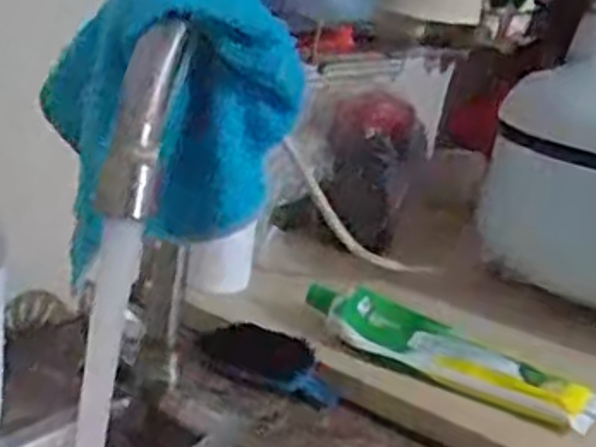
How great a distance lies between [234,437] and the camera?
52.6 cm

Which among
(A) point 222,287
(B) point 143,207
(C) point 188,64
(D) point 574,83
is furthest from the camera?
(D) point 574,83

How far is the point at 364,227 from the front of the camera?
82.0cm

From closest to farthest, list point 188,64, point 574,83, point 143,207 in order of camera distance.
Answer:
point 143,207
point 188,64
point 574,83

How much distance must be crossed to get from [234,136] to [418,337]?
287mm

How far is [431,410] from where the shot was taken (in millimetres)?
601

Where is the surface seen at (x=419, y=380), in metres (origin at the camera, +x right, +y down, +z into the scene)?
(0.077, 0.100, 0.619)

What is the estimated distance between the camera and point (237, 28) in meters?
0.37

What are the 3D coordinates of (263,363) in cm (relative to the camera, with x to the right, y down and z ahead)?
(-2.2, 9.1, 62.5)

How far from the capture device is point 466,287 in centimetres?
75.5

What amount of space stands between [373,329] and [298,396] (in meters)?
0.07

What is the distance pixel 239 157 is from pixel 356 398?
25.8 cm

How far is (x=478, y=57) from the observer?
98.9 centimetres

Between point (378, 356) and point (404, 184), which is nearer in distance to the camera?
point (378, 356)

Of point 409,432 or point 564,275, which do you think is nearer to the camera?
point 409,432

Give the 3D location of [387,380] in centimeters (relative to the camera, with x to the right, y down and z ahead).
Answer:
(5.7, 10.0, 62.0)

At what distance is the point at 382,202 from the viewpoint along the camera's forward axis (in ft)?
2.67

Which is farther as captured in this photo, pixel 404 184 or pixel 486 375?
pixel 404 184

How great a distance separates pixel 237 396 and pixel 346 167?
264mm

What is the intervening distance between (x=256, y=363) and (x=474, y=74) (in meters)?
0.50

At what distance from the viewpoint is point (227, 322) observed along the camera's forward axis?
0.66 m

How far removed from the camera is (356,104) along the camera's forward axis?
794 mm

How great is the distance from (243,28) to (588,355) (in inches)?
16.56
